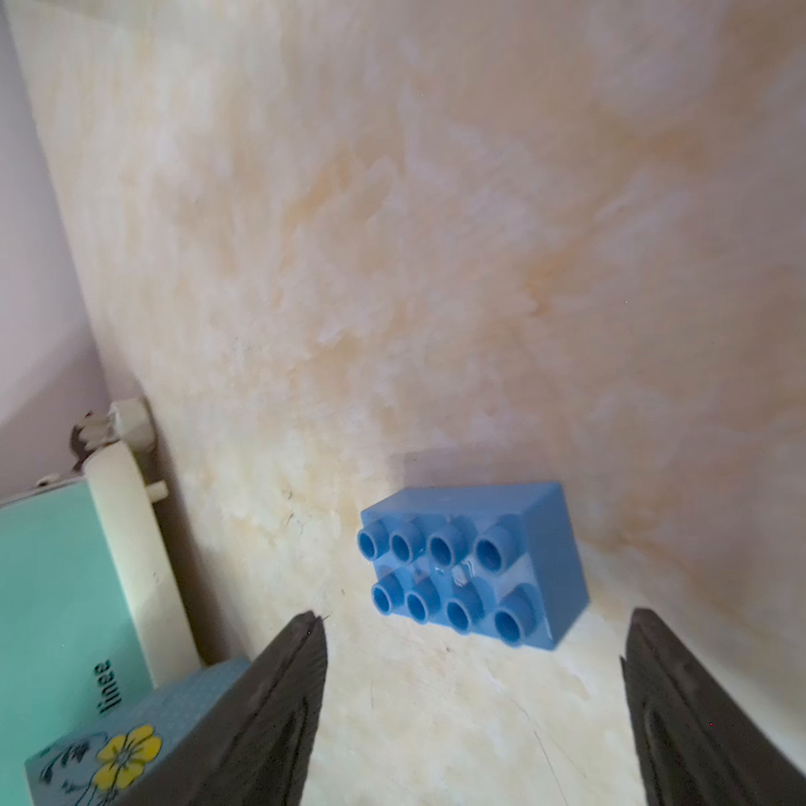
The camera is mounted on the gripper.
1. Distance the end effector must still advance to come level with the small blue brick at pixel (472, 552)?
1.5 centimeters
